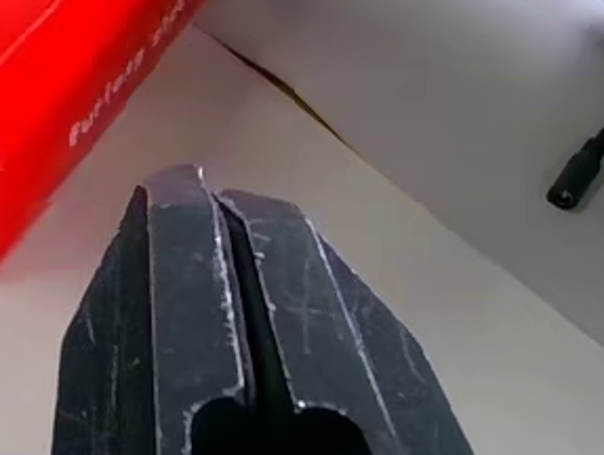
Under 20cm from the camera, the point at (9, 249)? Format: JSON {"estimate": false}
